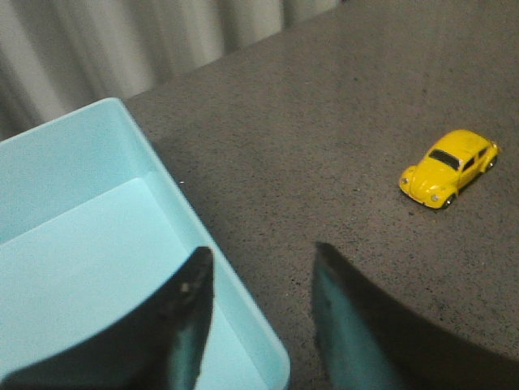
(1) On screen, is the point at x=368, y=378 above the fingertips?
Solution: No
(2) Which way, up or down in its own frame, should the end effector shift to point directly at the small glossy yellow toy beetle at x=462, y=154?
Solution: Down
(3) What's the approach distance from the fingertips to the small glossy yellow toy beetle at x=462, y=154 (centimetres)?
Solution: Approximately 25.2cm
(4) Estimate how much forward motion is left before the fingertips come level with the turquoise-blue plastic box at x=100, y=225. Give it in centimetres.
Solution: Approximately 26.6cm
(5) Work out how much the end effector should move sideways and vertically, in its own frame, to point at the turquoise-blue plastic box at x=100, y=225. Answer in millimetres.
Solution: 156mm to the left; 113mm down
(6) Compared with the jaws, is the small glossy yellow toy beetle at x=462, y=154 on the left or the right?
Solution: Right
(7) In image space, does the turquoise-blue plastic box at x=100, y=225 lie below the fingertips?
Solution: No
